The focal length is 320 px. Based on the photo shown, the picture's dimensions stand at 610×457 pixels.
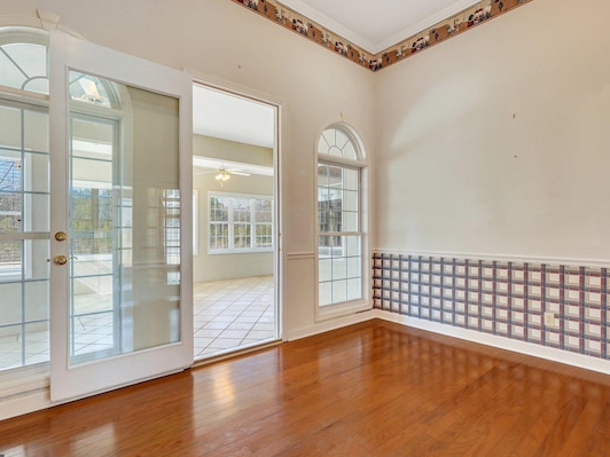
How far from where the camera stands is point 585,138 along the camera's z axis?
8.35 feet

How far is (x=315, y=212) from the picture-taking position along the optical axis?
11.0ft

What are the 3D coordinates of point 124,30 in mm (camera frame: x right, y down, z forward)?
(-1259, -1379, 2217)

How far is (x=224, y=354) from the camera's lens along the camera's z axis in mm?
2725

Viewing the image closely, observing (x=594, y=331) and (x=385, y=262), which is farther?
(x=385, y=262)

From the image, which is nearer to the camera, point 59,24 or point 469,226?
point 59,24

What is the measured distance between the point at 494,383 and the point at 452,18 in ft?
11.1

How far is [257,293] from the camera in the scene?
5.54 meters

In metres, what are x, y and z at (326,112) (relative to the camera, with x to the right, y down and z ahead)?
(0.23, -1.25, 3.48)

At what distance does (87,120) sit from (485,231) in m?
3.41

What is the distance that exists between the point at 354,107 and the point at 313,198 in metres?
1.30

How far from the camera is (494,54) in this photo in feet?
9.95

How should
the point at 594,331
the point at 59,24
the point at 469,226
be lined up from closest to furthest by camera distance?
the point at 59,24, the point at 594,331, the point at 469,226

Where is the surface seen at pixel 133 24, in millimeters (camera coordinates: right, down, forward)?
(-1213, -1440, 2253)

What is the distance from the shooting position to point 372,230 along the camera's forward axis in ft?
13.0

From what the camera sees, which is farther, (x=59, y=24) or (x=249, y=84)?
(x=249, y=84)

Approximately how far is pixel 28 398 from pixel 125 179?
147cm

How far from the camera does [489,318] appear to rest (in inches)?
120

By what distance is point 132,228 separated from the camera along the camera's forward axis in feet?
7.44

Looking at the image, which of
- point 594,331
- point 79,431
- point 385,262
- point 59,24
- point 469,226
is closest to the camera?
point 79,431

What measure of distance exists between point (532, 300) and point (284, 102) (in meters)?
2.87

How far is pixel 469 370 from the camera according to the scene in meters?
2.49

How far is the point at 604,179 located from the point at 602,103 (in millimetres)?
573
